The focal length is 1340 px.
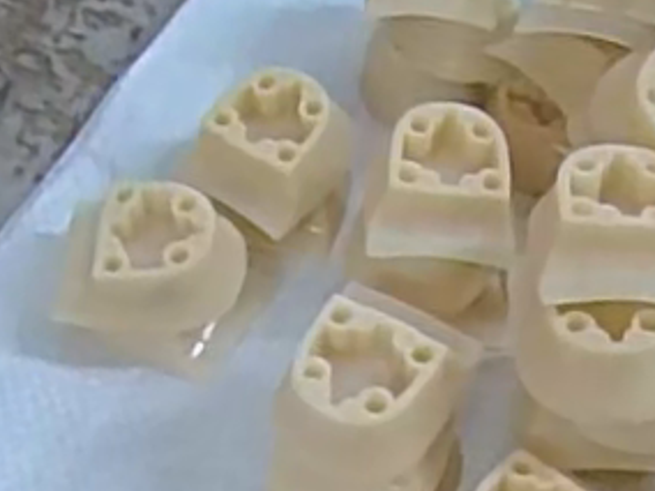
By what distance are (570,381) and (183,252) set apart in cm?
10.4

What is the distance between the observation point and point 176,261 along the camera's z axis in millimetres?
336

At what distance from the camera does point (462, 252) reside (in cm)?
33.6

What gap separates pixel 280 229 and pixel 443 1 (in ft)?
0.288

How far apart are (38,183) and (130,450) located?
93mm

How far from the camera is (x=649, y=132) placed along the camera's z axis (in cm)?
32.5

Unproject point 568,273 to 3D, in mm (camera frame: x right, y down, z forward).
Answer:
(53, 6, 293)

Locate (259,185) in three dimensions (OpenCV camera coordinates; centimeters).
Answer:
(-1.8, -1.6, 36.0)

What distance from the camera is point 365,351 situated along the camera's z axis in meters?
0.310

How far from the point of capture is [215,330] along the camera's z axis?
0.353 m

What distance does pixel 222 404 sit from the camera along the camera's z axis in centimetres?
34.4

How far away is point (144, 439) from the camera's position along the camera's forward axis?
1.110 feet

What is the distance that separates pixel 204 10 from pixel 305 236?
0.308ft

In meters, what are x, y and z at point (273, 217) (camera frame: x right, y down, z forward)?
(-0.014, -0.007, 0.362)

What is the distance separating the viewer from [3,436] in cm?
33.6

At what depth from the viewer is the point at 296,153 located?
36.1 cm
